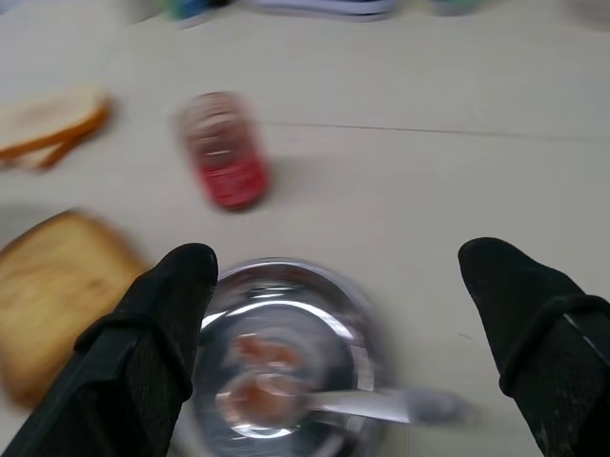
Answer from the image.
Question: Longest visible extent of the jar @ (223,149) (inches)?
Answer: ~3.5 inches

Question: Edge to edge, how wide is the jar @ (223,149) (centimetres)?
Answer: ~4.8 centimetres

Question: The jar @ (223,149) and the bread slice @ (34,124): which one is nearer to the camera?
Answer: The jar

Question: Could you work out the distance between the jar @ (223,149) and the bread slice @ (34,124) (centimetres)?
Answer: ~27.8 centimetres

